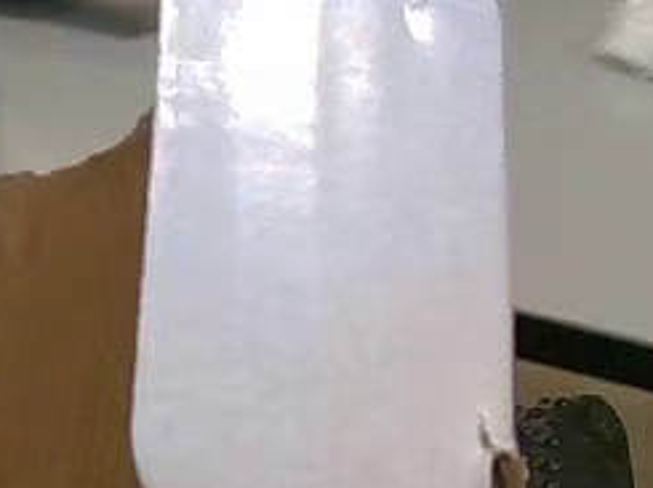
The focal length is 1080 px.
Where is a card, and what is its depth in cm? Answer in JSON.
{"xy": [326, 145], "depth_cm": 7.9}
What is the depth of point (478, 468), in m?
0.07
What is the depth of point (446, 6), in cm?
8.8
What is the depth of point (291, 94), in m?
0.08
